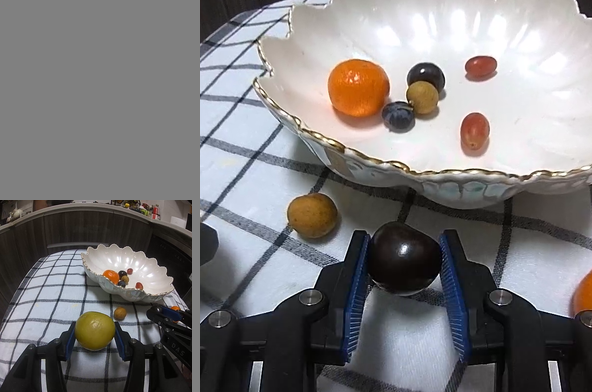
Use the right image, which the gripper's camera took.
grip width for the dark plum seen at (404,258) (m)	0.028
